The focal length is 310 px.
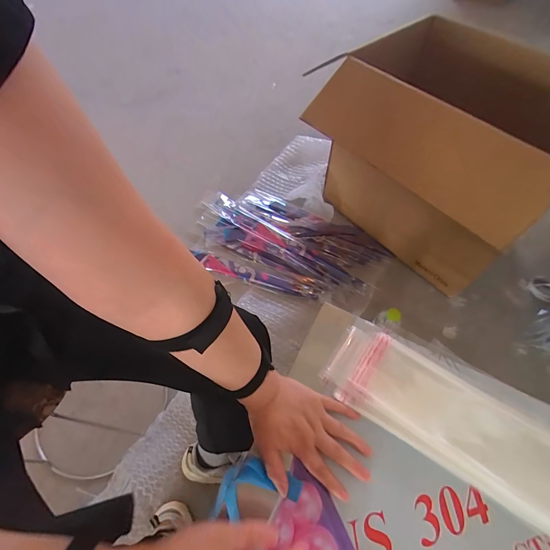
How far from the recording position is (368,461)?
0.397m

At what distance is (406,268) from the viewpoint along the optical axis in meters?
1.080

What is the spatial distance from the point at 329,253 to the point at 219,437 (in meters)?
0.684

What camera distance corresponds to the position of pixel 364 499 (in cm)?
37.7

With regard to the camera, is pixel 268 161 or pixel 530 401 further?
pixel 268 161

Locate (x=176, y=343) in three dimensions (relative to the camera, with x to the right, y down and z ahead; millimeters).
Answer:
(-86, 60, 271)

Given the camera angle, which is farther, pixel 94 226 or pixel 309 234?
pixel 309 234

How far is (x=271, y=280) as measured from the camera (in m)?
1.032

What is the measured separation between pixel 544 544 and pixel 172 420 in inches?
29.80

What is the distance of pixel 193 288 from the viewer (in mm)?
250

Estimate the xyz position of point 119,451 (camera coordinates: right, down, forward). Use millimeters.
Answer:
(-394, 444, 781)

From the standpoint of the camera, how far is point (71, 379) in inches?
18.09

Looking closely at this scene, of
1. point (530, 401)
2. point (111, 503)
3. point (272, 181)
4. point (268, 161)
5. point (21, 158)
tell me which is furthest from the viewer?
point (268, 161)

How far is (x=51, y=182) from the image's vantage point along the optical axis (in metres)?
0.164

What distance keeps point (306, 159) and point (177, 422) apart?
1111 mm

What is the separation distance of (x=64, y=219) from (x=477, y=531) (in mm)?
521

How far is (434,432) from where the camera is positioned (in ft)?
1.324

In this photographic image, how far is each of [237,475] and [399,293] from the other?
0.815m

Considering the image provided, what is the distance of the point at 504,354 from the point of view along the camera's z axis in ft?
3.049

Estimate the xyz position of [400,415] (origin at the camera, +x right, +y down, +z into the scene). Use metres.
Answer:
(0.168, 0.187, 0.413)

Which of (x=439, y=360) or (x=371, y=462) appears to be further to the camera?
(x=439, y=360)

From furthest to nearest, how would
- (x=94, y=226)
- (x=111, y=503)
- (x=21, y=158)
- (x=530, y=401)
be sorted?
(x=530, y=401) → (x=111, y=503) → (x=94, y=226) → (x=21, y=158)

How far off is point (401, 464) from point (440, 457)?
1.96 inches
